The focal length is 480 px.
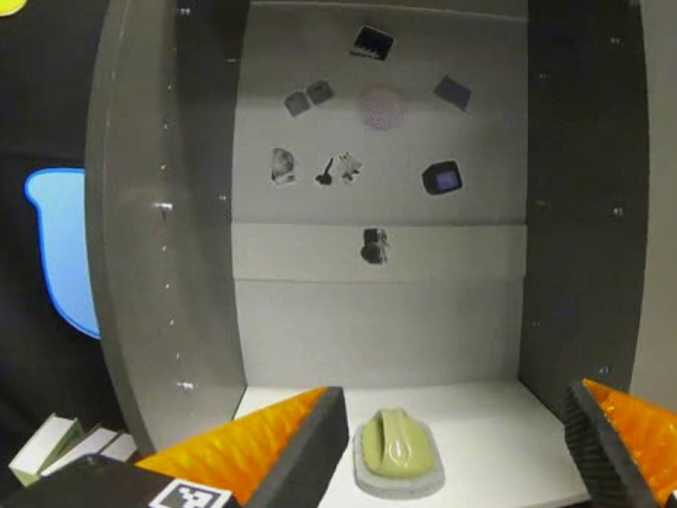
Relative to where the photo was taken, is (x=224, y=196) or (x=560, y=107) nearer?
(x=560, y=107)

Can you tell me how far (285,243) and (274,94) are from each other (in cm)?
20.0

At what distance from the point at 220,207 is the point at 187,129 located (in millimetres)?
130

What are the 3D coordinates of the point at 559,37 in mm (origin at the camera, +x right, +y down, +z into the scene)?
(226, -257, 401)

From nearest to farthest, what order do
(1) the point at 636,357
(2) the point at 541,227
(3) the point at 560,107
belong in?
(1) the point at 636,357 → (3) the point at 560,107 → (2) the point at 541,227

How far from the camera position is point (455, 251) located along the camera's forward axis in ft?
1.802

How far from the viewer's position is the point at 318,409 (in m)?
0.153

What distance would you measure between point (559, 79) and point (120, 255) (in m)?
0.444

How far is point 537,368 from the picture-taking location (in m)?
0.508

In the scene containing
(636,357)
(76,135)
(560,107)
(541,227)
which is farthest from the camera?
(76,135)

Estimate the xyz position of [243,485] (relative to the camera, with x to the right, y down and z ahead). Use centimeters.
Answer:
(-2.8, 6.7, 10.5)

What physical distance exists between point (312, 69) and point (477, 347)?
1.451 ft

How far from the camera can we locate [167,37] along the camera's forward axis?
295 millimetres

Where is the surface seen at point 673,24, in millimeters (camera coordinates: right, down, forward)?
(209, -163, 207)

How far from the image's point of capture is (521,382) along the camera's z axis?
1.809 feet

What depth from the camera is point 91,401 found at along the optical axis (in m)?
0.702

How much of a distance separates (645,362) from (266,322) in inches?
16.47

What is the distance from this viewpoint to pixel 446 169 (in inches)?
21.10

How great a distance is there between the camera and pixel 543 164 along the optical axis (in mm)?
477

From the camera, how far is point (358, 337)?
57.1 centimetres

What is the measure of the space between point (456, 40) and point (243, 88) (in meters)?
0.272

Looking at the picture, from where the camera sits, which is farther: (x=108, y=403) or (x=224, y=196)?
(x=108, y=403)

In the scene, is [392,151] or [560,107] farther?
[392,151]
